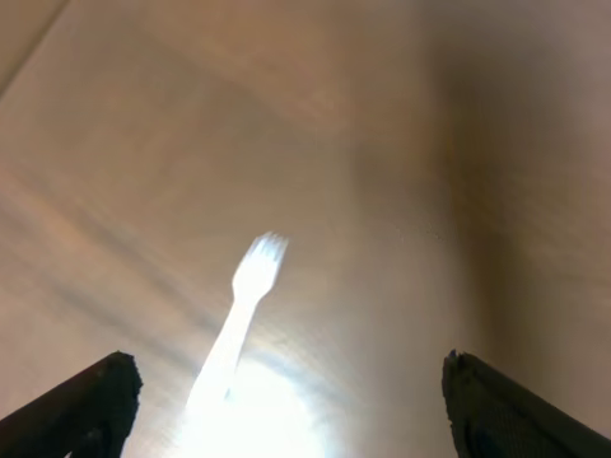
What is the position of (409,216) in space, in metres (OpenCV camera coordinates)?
(0.085, -0.010, 0.346)

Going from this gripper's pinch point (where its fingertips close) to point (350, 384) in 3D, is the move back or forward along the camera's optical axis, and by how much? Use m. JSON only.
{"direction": "forward", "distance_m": 0.240}

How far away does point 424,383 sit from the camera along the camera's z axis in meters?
0.33

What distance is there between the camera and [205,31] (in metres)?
0.38

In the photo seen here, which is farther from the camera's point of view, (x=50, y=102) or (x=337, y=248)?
(x=50, y=102)

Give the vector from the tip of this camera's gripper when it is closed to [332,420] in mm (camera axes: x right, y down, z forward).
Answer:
(27, 120, 238)

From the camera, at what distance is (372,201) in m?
0.35

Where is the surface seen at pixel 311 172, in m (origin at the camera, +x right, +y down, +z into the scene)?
(0.004, -0.048, 0.355)

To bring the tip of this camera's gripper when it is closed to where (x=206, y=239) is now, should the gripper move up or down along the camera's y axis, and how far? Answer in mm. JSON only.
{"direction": "up", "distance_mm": 25}

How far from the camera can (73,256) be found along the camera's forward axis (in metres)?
0.36

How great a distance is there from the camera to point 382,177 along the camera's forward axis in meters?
0.35

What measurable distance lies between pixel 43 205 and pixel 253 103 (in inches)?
8.43

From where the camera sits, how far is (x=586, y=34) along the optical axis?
0.35m

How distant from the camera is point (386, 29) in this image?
0.36 metres

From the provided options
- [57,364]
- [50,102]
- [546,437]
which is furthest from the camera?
[50,102]

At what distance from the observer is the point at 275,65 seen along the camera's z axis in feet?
1.21

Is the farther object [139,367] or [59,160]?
[59,160]

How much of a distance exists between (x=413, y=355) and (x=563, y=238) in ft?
0.50

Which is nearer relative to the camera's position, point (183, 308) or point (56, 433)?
point (56, 433)

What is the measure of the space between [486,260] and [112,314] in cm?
31.8

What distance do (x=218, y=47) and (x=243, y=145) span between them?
0.316ft

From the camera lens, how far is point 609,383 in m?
0.32

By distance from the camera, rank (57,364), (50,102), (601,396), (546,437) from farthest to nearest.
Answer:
(50,102) → (57,364) → (601,396) → (546,437)

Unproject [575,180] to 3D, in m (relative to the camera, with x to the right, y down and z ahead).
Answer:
(0.218, -0.040, 0.341)

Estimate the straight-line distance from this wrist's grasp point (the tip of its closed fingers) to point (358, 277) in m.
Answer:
0.25

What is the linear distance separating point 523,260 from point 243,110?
0.870 feet

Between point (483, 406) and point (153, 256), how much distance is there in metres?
0.32
